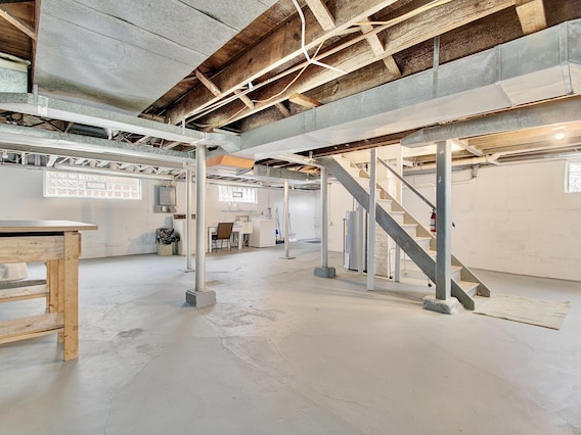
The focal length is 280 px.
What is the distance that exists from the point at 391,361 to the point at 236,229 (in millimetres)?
7034

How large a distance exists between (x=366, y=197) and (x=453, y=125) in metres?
1.68

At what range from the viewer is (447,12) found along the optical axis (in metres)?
1.53

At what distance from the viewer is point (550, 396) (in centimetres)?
180

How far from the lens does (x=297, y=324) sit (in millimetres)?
2841

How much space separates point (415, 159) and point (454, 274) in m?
2.78

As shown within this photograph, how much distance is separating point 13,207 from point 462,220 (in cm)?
970

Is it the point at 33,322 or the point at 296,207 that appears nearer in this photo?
the point at 33,322

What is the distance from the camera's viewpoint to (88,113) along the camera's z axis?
89.0 inches

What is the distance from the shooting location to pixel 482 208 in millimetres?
6023

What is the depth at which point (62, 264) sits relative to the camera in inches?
88.4

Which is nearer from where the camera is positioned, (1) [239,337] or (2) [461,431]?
(2) [461,431]

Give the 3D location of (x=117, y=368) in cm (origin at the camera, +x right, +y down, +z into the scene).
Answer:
(-124, 108, 198)

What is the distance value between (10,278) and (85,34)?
4.28 meters

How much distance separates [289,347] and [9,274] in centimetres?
432

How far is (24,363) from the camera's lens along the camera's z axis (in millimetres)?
2018

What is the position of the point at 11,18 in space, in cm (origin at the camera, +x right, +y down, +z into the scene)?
(-146, -104, 143)

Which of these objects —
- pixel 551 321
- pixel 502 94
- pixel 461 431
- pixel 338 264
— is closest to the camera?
pixel 461 431

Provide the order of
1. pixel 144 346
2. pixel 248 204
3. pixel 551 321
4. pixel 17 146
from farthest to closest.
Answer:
1. pixel 248 204
2. pixel 17 146
3. pixel 551 321
4. pixel 144 346

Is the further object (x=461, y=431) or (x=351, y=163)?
(x=351, y=163)

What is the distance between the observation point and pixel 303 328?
2741 mm

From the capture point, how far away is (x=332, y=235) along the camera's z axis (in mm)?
8779

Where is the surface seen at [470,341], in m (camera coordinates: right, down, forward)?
(1.56, 1.09, 2.55)
